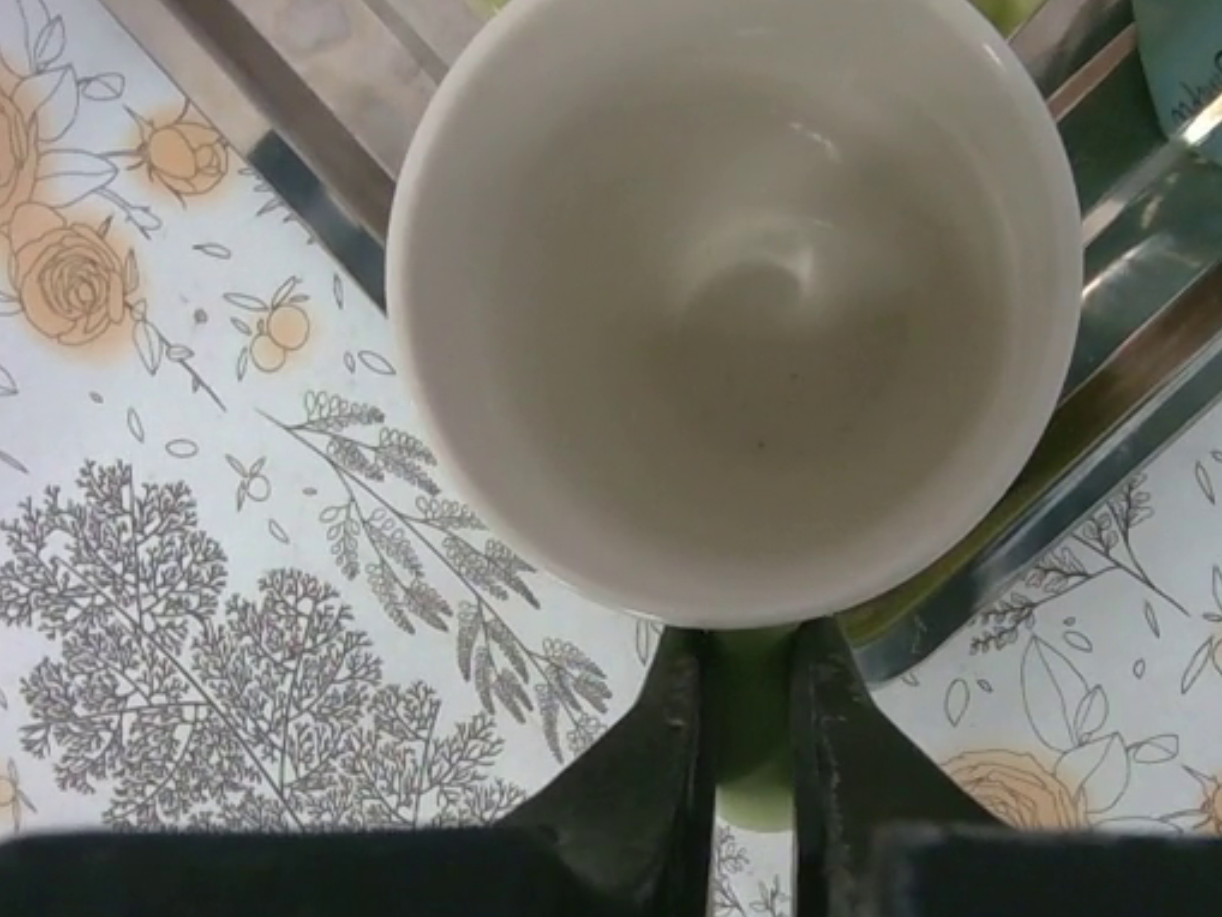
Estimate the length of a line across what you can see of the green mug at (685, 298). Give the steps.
Physical span ≈ 7.8 cm
Edge pixels: (420, 121), (990, 503)
Span in the image = √((990 - 420)² + (503 - 121)²) = 686 px
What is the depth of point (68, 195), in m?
0.23
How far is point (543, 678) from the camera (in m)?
0.23
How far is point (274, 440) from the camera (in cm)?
23.2
